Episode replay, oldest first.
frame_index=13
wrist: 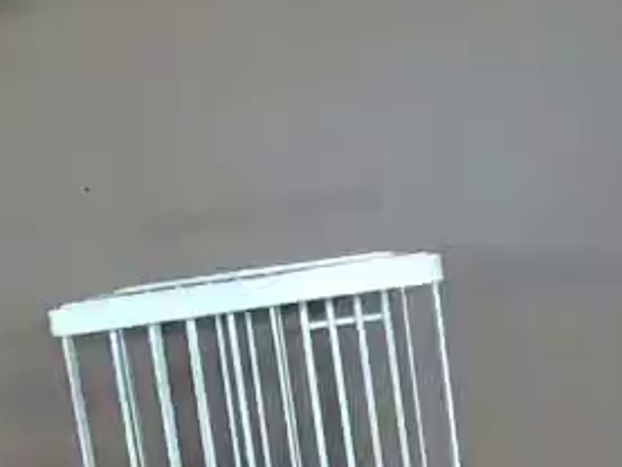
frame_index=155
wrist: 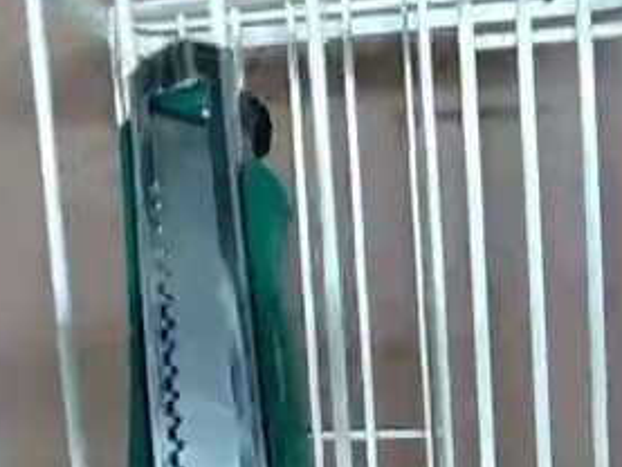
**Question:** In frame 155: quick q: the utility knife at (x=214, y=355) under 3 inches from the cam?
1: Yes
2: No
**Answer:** 2: No

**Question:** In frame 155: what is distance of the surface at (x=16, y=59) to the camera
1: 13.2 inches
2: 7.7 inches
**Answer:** 1: 13.2 inches

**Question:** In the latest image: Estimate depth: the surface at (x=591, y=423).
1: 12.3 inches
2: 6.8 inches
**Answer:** 1: 12.3 inches

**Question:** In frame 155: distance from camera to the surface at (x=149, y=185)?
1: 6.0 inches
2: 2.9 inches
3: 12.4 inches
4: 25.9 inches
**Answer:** 1: 6.0 inches

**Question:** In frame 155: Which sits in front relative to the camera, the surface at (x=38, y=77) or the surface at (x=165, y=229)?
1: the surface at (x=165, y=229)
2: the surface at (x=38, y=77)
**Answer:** 1: the surface at (x=165, y=229)

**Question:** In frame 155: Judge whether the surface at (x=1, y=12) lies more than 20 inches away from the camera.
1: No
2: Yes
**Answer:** 1: No

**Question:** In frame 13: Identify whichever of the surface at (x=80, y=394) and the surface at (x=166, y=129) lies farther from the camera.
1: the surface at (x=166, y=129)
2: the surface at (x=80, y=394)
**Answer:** 1: the surface at (x=166, y=129)

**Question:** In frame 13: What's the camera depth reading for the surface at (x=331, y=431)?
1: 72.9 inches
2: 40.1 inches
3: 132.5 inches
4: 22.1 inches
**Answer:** 4: 22.1 inches

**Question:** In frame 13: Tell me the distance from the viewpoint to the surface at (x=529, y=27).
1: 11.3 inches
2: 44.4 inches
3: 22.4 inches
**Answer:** 3: 22.4 inches

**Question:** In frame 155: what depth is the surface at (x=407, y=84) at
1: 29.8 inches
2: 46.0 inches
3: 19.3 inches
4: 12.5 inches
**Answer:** 4: 12.5 inches

